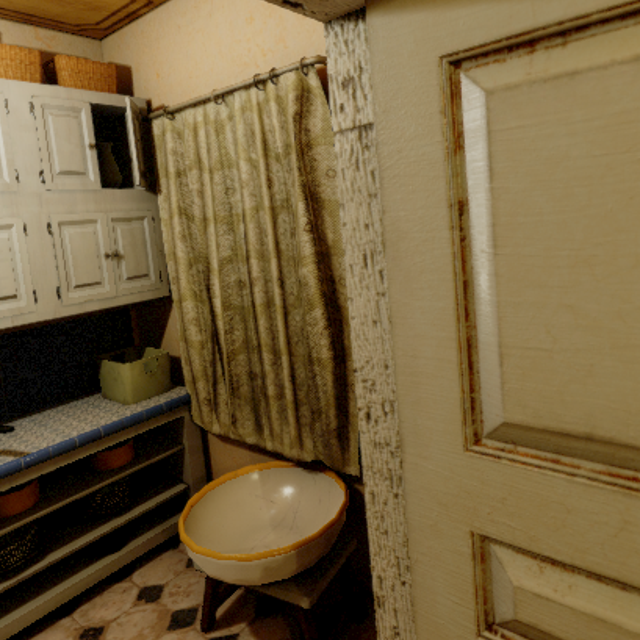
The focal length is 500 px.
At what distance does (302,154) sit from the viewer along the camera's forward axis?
6.32 feet

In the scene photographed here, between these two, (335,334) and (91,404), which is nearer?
(335,334)

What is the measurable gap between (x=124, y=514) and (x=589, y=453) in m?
2.62

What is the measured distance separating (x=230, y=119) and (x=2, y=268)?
1220 mm

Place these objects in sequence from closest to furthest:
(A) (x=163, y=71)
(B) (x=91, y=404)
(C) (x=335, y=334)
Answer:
(C) (x=335, y=334)
(A) (x=163, y=71)
(B) (x=91, y=404)

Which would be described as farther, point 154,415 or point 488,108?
point 154,415

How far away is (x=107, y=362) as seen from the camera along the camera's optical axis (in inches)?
115

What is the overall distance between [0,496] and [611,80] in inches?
109

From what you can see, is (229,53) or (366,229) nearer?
(366,229)

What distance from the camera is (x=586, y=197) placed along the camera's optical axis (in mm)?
690

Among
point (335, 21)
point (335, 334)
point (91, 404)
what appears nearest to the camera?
point (335, 21)

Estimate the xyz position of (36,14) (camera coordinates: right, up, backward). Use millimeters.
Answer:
(-1501, 1630, -2594)

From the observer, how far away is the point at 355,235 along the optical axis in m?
1.02

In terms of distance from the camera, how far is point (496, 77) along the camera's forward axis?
0.74m

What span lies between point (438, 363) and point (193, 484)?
2446 mm

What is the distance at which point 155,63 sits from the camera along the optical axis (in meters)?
2.69

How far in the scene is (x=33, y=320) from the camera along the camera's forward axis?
8.06ft

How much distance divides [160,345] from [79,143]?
4.20 ft

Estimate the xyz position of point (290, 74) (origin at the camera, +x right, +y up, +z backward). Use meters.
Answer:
(-0.12, 0.99, -1.92)

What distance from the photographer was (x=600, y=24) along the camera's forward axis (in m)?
0.64

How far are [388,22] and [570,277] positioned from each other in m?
0.54

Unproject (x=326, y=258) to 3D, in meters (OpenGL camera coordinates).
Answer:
(0.03, 0.26, -2.01)

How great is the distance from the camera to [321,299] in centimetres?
205
